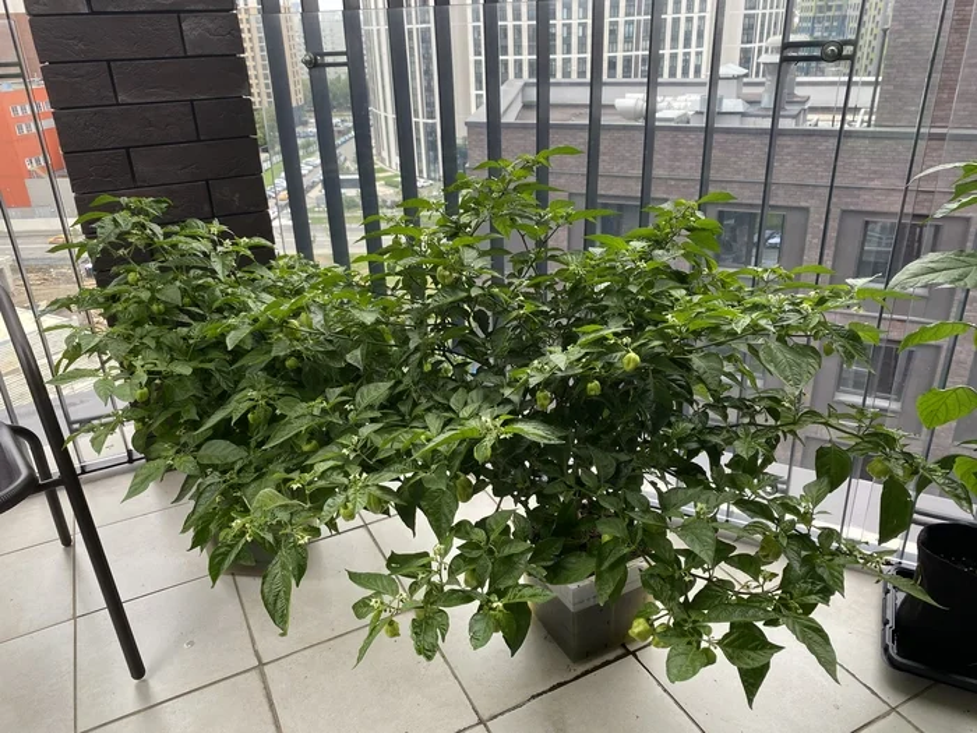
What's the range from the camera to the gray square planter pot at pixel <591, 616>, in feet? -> 4.7
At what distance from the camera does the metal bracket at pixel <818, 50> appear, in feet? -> 4.8
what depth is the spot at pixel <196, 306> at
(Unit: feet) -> 5.0
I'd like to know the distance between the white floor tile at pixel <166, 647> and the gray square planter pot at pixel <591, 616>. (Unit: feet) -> 2.3
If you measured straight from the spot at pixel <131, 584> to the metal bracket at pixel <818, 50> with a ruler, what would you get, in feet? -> 5.0
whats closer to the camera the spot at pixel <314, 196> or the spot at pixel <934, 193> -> spot at pixel <934, 193>
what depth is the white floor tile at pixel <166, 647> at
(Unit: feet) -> 5.0
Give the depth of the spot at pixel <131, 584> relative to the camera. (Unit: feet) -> 5.5
